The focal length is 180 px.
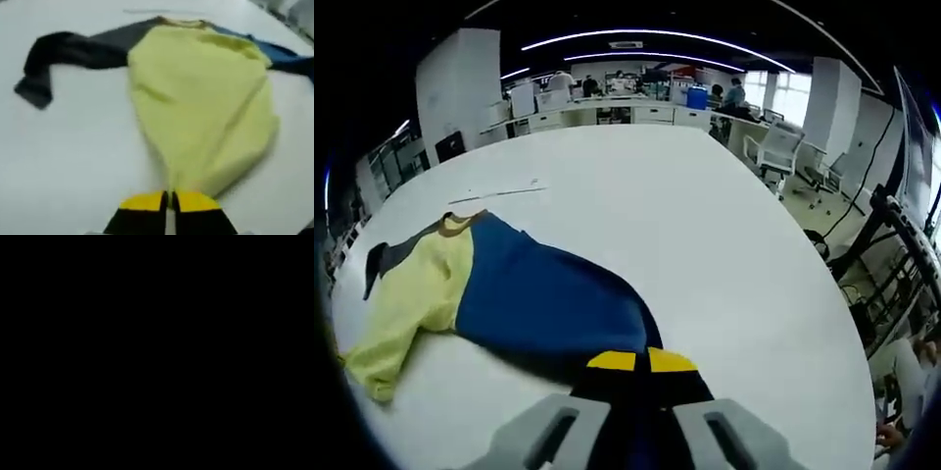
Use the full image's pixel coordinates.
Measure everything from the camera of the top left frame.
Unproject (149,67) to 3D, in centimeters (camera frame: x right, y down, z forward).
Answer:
(-1.2, -7.7, 27.5)

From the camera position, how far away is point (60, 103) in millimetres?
225

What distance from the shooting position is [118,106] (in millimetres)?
232

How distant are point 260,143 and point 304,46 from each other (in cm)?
63.4

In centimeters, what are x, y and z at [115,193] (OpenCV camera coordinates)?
(-4.1, 7.5, 16.5)

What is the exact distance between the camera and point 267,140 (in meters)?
0.20

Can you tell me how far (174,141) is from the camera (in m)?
0.20

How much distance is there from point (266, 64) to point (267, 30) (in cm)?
31.6

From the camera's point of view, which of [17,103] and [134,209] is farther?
[17,103]

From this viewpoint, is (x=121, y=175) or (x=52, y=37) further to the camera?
(x=52, y=37)

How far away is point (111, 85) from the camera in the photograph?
25.4 cm

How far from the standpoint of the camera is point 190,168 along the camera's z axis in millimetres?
172

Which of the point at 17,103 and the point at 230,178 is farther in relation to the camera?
the point at 17,103

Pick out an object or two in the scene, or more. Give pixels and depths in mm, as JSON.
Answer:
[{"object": "blue sleeve", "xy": [286, 58], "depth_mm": 379}, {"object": "dark grey sleeve", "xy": [57, 62], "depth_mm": 277}]

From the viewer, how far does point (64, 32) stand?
10.62 inches

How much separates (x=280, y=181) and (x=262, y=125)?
8.0cm

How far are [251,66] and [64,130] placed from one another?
1.081 feet

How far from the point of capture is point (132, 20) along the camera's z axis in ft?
1.31
